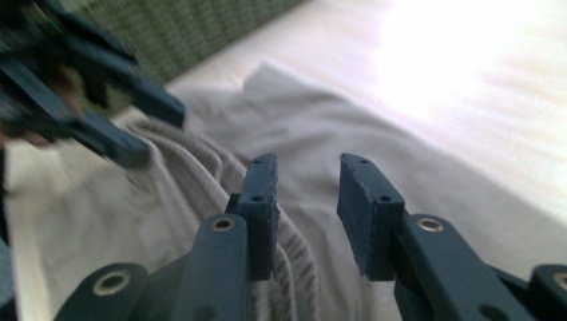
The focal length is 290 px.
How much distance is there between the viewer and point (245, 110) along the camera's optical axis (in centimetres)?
29.3

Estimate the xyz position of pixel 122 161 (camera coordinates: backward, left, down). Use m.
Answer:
(-0.162, 0.090, 0.001)

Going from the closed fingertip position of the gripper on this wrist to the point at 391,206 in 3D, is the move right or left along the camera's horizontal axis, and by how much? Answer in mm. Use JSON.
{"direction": "right", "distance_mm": 18}

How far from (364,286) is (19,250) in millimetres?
285

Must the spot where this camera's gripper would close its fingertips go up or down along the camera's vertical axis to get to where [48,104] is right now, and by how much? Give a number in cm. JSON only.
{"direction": "up", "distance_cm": 3.5}

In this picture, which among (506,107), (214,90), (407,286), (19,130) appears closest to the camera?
(407,286)

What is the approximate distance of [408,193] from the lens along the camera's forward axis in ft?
0.670

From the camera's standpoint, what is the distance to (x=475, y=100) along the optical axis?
0.813 feet

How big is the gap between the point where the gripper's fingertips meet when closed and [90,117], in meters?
0.124

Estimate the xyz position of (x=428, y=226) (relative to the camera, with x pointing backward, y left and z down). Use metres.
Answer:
(-0.070, -0.035, 0.016)

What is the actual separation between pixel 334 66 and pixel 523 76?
0.171m

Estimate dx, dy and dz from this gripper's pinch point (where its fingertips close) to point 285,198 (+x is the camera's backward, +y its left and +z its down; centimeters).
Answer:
(-10.5, 0.7, 2.2)

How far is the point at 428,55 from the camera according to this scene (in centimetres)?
30.0

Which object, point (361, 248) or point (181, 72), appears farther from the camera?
point (181, 72)

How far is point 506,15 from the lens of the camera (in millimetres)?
317

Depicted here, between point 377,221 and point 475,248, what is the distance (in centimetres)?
14.1

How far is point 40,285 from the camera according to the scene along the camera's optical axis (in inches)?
8.72

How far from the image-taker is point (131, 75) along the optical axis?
19.0 centimetres

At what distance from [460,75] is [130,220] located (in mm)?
324

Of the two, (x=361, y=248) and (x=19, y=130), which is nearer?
(x=361, y=248)

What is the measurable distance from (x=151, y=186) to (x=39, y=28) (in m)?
0.136

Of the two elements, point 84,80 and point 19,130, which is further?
point 84,80

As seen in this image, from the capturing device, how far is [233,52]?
0.389m

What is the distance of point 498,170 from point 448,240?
181 millimetres

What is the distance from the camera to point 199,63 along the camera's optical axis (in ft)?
1.269

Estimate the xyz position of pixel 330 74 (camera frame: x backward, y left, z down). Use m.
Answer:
(-0.314, -0.052, -0.093)

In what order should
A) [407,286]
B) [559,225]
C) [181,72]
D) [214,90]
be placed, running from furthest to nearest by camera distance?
1. [181,72]
2. [214,90]
3. [559,225]
4. [407,286]
